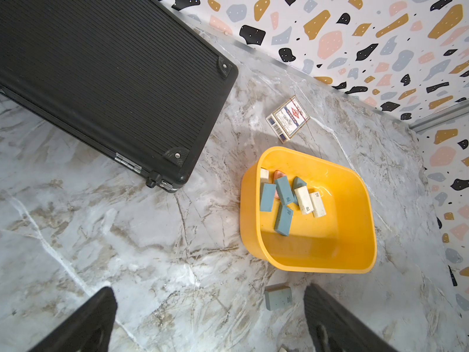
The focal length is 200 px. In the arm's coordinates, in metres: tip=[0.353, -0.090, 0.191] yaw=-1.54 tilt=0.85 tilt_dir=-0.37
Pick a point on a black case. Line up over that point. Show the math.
Black case: pixel (106, 66)
Where the gripper would land: (153, 264)
Offset right in the image ≈ -0.078 m
Offset up in the image ≈ 0.204 m
Image right, in the arm's axes = (cos(yaw), sin(yaw)) = (cos(-1.54), sin(-1.54)) = (0.031, -1.000)
Image up, in the arm's axes = (-sin(yaw), cos(yaw)) = (1.000, 0.031)
Move = offset right × image right + offset up × image up = -0.078 × (0.031, -1.000) + 0.204 × (1.000, 0.031) = (0.202, 0.084) m
New position = tip + move = (0.353, -0.090) + (0.202, 0.084) = (0.555, -0.006) m
Length of the move = √(0.202² + 0.084²) = 0.219 m
Lined up before the move (within 0.02 m)? 0.219 ≥ 0.02, so no
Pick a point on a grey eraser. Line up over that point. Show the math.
Grey eraser: pixel (276, 296)
Where the gripper would land: (153, 264)
Offset right in the image ≈ 0.184 m
Offset up in the image ≈ -0.047 m
Image right, in the arm's axes = (cos(yaw), sin(yaw)) = (cos(-1.54), sin(-1.54)) = (0.031, -1.000)
Image up, in the arm's axes = (-sin(yaw), cos(yaw)) = (1.000, 0.031)
Move = offset right × image right + offset up × image up = 0.184 × (0.031, -1.000) + (-0.047) × (1.000, 0.031) = (-0.041, -0.185) m
New position = tip + move = (0.353, -0.090) + (-0.041, -0.185) = (0.312, -0.275) m
Length of the move = √((-0.041)² + (-0.185)²) = 0.189 m
Lined up before the move (within 0.02 m)? 0.189 ≥ 0.02, so no
